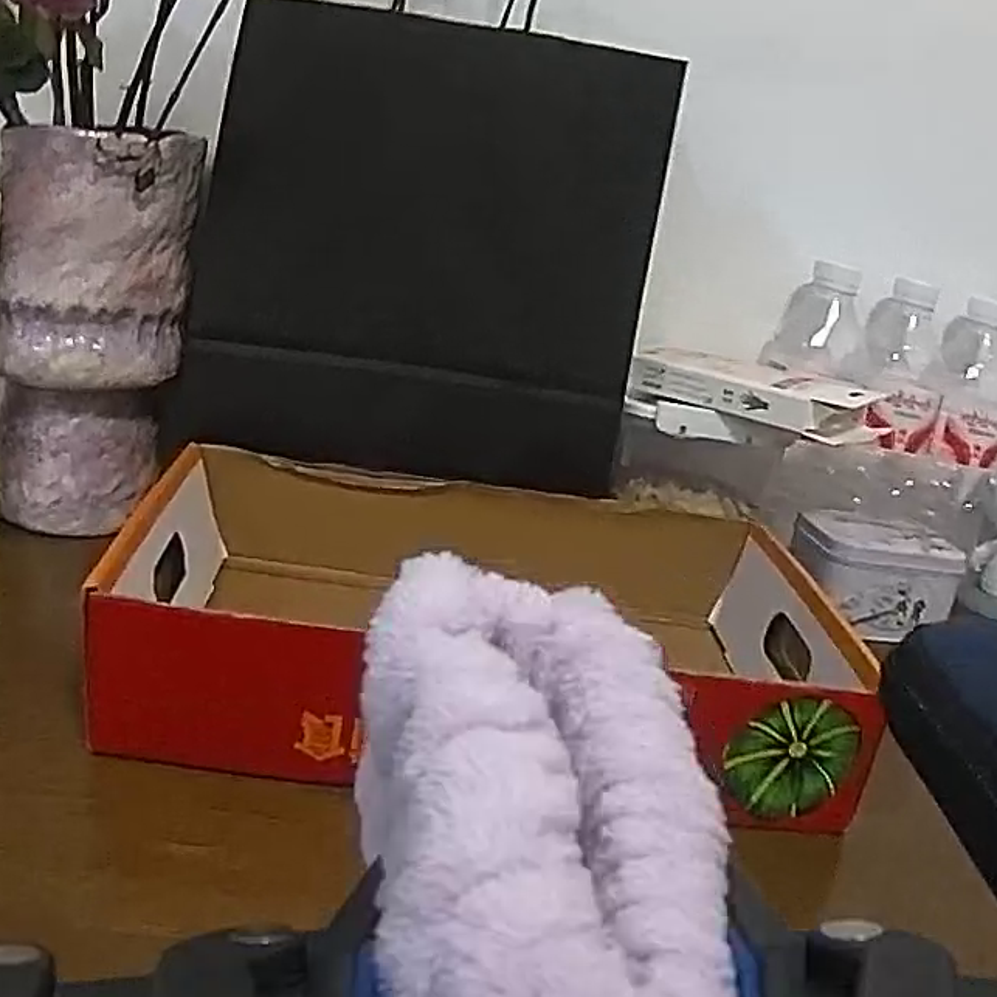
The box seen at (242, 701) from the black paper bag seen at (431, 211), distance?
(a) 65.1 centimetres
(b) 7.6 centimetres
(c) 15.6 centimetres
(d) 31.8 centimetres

d

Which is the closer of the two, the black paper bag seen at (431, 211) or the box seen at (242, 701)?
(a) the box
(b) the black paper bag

a

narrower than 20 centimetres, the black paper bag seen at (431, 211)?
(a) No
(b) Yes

a

